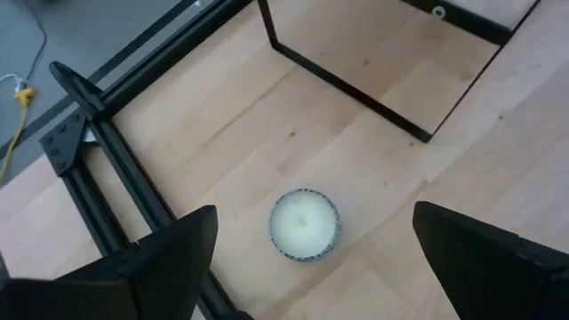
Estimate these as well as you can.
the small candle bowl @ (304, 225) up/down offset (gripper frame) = down 8 cm
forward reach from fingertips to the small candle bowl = 12 cm
